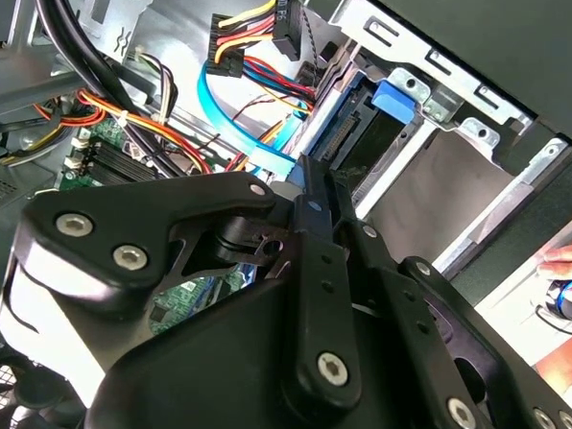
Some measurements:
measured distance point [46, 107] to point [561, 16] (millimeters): 294
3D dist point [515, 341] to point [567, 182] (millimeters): 332
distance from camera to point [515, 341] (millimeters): 403
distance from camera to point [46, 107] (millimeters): 263
